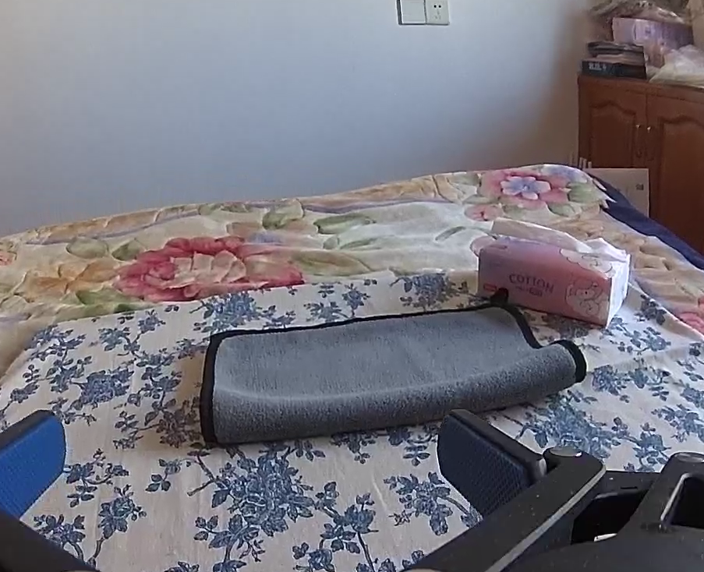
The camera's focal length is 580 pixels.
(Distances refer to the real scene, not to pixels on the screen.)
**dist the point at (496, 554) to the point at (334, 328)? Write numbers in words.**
nineteen inches

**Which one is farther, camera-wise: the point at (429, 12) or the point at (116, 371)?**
the point at (429, 12)

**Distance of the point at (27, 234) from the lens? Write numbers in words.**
thirty-eight inches

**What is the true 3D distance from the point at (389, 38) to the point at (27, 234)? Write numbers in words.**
fifty inches

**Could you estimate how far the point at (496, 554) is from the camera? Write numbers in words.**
three inches

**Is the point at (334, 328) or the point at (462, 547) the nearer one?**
the point at (462, 547)

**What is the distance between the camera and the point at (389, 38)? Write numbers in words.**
sixty-eight inches

